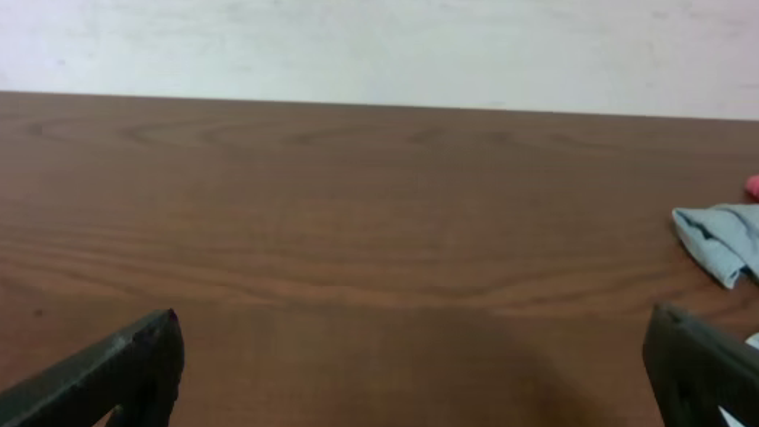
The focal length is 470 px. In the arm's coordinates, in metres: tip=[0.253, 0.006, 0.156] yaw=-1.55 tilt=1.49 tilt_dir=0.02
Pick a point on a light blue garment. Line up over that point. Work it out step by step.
Light blue garment: at (753, 238)
Spot straight below the gripper: below the picture
Gap right in the picture ≈ 0.259 m
Gap up in the picture ≈ 0.219 m
Picture right, in the arm's axes = (cos(yaw), sin(yaw)) = (cos(-1.55), sin(-1.55)) = (0.021, -1.000)
Picture up, in the arm's axes = (-sin(yaw), cos(yaw)) = (1.000, 0.021)
Move = gap right * picture right + gap up * picture up = 0.259 * (0.021, -1.000) + 0.219 * (1.000, 0.021) = (0.224, -0.254) m
Target = tip + move = (0.253, 0.006) + (0.224, -0.254) = (0.477, -0.248) m
Distance to move = sqrt(0.224^2 + (-0.254)^2) = 0.339 m
Already lined up (within 0.02 m)? 0.339 >= 0.02, so no
